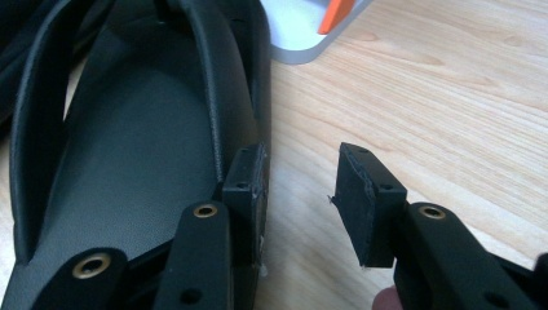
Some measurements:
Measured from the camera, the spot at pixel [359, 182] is 0.082 meters away.
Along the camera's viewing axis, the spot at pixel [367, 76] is 0.194 meters out.
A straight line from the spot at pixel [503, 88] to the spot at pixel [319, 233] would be 0.166 meters long.
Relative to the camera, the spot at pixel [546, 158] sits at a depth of 0.160 meters.
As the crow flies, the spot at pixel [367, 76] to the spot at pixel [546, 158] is 0.112 meters.
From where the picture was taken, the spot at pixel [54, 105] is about 0.134 meters away.
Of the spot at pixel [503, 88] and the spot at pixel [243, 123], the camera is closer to the spot at pixel [243, 123].
